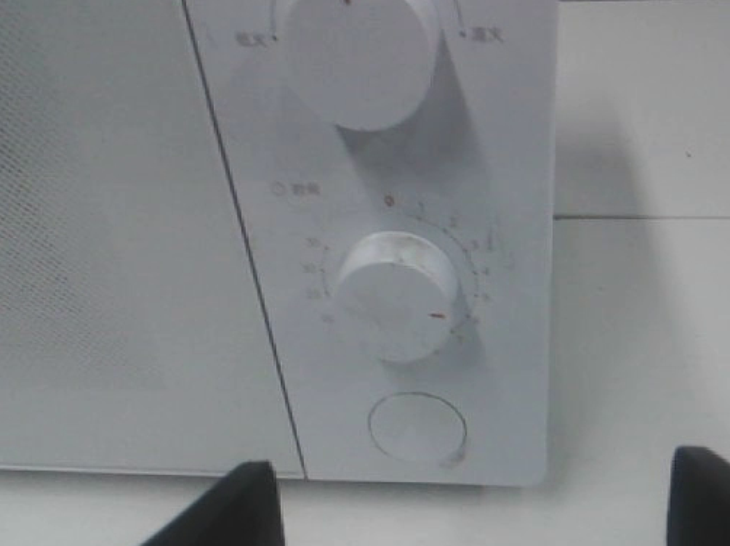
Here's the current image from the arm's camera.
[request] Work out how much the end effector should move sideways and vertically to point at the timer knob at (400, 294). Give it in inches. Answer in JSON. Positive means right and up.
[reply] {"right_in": -0.6, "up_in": 0.1}
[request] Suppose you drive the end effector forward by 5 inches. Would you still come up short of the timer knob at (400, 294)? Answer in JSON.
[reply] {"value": false}
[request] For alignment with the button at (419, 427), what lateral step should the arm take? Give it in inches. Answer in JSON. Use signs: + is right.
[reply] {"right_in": -0.5}
